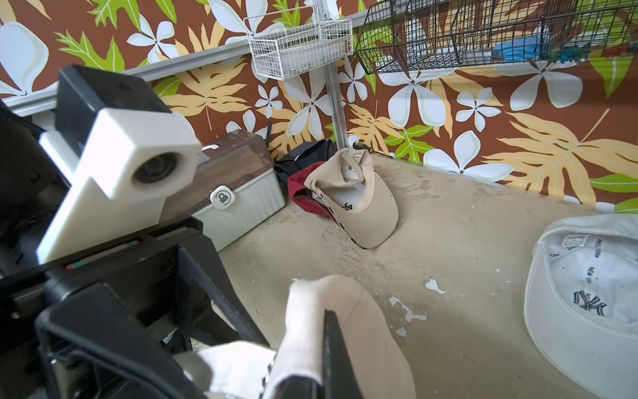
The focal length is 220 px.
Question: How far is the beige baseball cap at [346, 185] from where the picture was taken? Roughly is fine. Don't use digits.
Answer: twenty inches

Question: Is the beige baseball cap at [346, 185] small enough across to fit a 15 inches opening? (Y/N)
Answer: Y

